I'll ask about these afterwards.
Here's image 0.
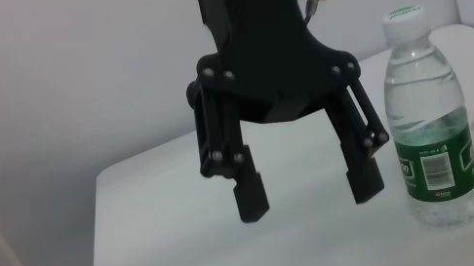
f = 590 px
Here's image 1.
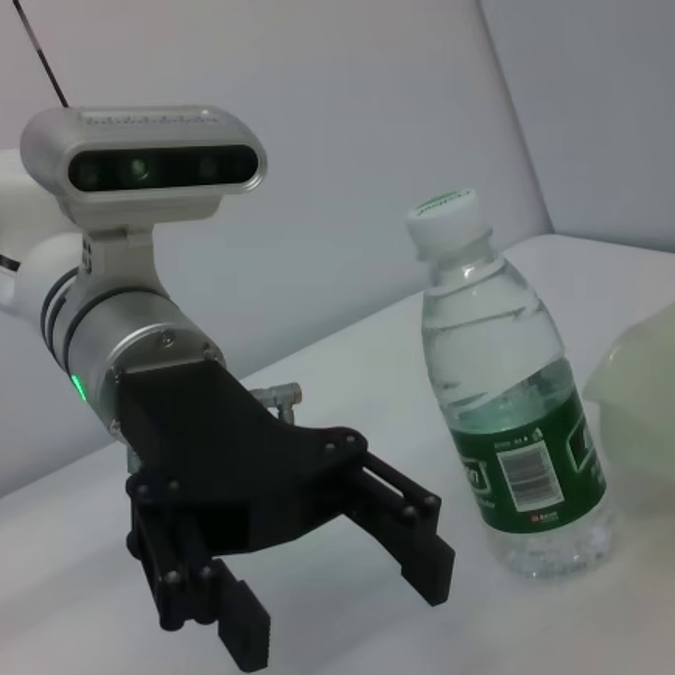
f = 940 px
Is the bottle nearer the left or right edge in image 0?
Right.
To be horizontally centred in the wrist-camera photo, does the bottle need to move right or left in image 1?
Left.
